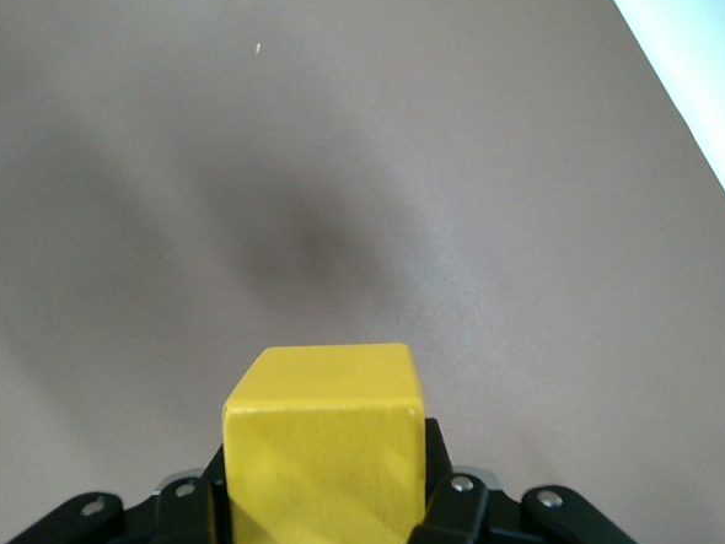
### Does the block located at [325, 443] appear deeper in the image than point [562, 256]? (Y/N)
N

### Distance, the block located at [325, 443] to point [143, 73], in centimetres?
29.2 cm

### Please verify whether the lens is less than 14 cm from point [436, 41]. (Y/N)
N

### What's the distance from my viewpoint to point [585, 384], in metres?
0.330 m

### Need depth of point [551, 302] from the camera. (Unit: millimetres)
325 mm

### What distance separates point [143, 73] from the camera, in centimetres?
31.0 cm

